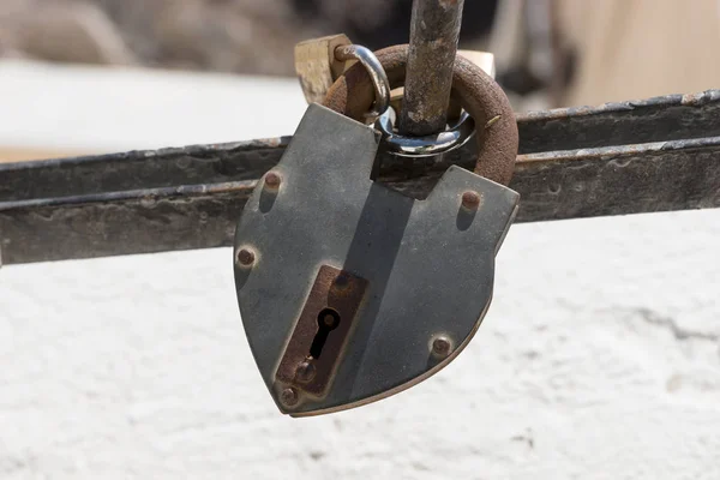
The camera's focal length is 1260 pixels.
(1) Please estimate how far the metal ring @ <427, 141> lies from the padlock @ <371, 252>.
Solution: distance from the metal ring @ <427, 141> to the padlock @ <371, 252> is roughly 2.0 inches
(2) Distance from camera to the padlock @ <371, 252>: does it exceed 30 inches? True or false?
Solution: False.
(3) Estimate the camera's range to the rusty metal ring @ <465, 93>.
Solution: Measured from the camera, the rusty metal ring @ <465, 93> is 17.3 inches away.
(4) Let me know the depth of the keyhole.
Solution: The keyhole appears at a camera distance of 16.3 inches.
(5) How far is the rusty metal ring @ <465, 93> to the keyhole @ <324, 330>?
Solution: The estimated distance from the keyhole @ <324, 330> to the rusty metal ring @ <465, 93> is 3.8 inches.
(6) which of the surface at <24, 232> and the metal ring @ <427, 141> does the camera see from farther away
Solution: When the surface at <24, 232> and the metal ring @ <427, 141> are compared by camera distance, the farther is the surface at <24, 232>.
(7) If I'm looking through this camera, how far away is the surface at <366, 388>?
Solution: The distance from the camera to the surface at <366, 388> is 16.0 inches.
